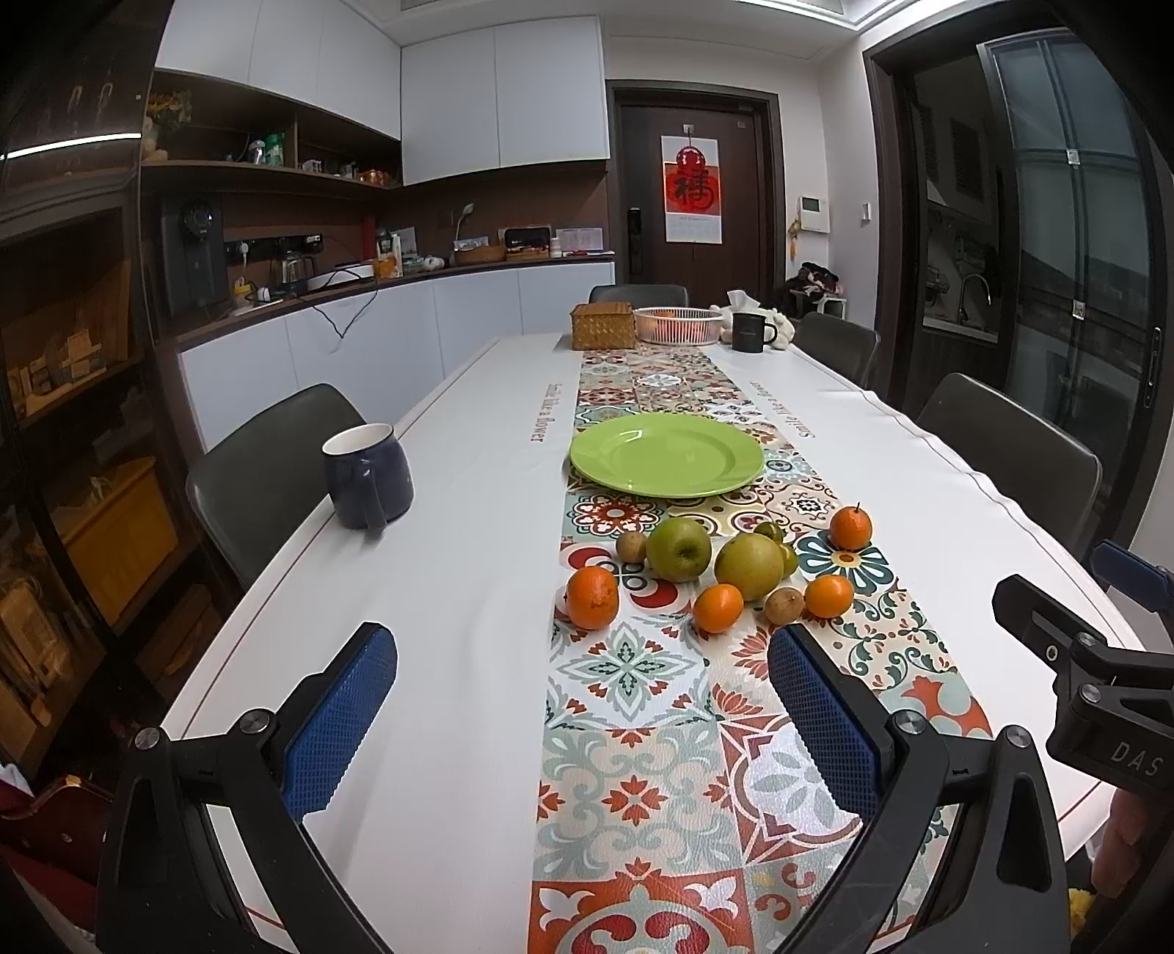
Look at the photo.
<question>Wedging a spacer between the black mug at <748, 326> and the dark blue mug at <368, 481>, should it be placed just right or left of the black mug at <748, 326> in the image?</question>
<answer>left</answer>
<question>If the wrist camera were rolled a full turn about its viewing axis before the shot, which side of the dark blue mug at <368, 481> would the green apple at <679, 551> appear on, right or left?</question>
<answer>right</answer>
